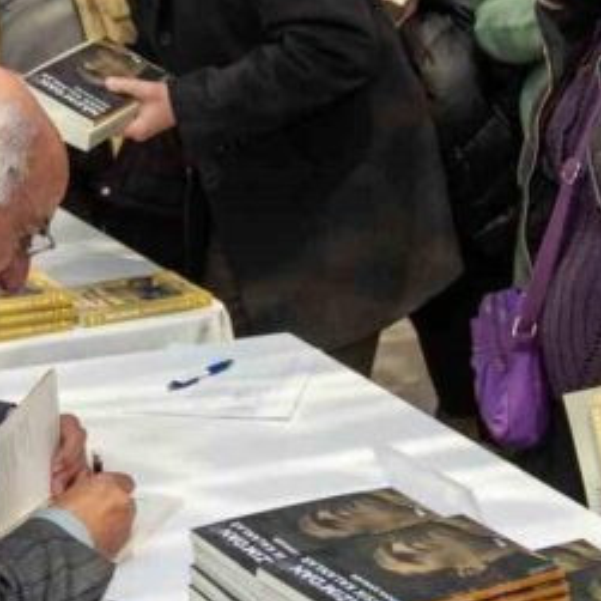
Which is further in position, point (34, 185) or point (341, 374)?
point (341, 374)

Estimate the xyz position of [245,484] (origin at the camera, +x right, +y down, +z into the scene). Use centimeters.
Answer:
(-7, 22, 224)

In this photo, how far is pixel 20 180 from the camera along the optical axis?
1848 mm

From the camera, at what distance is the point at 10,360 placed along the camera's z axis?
9.05 feet

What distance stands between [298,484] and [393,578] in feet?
2.13

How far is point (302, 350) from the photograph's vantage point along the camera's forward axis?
9.15ft

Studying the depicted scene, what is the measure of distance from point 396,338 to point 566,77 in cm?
320

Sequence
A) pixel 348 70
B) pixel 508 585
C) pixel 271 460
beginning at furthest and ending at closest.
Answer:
pixel 348 70
pixel 271 460
pixel 508 585

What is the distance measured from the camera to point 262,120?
3.07 metres

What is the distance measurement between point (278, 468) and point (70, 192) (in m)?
1.84

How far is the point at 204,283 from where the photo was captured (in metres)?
3.54

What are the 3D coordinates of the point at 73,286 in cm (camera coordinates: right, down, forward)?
(-38, -2, 315)

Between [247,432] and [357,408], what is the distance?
0.18 meters

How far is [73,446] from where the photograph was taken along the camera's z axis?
2152 millimetres

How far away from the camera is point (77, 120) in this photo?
2979 millimetres

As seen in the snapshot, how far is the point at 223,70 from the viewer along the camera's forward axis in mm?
3037

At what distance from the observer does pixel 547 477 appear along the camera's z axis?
2.63 m

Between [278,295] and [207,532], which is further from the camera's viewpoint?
[278,295]

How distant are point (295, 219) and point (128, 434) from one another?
0.93 meters

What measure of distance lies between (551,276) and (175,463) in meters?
0.54

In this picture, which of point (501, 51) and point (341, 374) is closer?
point (341, 374)

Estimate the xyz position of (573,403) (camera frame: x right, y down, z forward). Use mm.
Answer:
(323, 121, 2243)

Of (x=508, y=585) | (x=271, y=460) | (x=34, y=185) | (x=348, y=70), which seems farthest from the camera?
(x=348, y=70)
